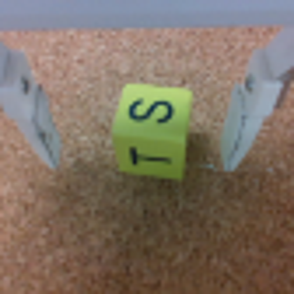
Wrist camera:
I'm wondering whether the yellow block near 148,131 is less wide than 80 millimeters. Yes
